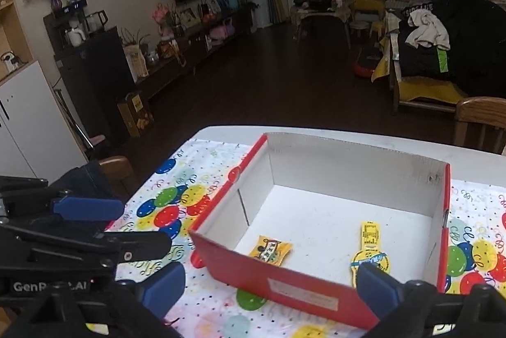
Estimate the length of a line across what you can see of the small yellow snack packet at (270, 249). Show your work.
Physical size ≈ 4.2 cm
Edges: (256, 245), (286, 255)
Apparent size = √((286 - 256)² + (255 - 245)²) = 32 px
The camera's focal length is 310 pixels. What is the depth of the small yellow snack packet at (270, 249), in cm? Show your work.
Depth = focal length × physical size / apparent size = 310 × 4.2 / 32 = 40.7 cm
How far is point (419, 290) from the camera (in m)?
0.088
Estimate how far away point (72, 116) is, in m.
2.054
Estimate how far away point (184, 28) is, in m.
3.040
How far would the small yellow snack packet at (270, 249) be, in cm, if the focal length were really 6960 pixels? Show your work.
Depth = focal length × physical size / apparent size = 6960 × 4.2 / 32 = 913.5 cm
